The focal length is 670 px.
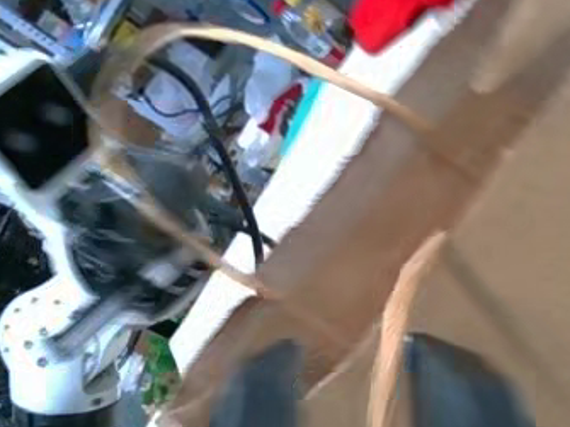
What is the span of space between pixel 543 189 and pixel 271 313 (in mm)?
145

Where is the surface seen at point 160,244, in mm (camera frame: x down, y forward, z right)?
(12, 270, -49)

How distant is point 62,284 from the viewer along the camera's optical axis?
35.9cm

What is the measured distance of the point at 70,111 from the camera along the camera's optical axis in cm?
27.4

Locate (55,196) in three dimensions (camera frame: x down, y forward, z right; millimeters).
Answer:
(-6, 271, -90)

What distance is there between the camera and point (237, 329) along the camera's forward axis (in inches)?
9.92

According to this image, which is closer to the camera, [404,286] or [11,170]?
[404,286]

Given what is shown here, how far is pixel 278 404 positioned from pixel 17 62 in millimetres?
230

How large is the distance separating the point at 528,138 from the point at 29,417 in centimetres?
30.3

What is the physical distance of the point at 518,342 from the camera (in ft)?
0.410

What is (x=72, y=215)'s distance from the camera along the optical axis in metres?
0.272

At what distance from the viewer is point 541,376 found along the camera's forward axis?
130 mm

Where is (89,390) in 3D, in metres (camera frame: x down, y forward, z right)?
(0.091, 0.346, -0.101)

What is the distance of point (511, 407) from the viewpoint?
7.4 cm

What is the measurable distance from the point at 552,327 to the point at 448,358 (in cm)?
5.3

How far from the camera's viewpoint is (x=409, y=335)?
0.303ft

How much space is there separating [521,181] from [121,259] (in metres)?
0.186

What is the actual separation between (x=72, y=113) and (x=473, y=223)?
20.3 cm

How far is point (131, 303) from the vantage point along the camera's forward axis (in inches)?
10.81
